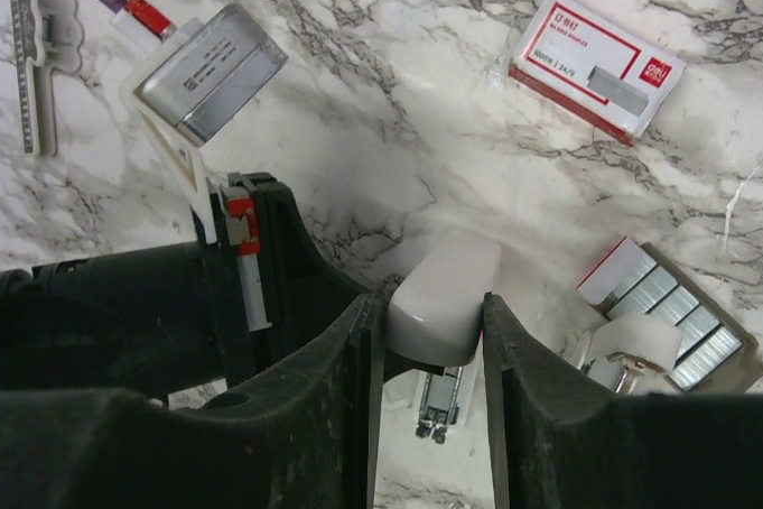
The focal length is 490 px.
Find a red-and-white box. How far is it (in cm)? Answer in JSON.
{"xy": [582, 61], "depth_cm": 21.2}
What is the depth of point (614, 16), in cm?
22.1
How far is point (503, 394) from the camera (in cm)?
9.2
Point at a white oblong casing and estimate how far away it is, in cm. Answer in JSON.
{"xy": [638, 335], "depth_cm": 17.3}
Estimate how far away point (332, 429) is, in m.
0.08
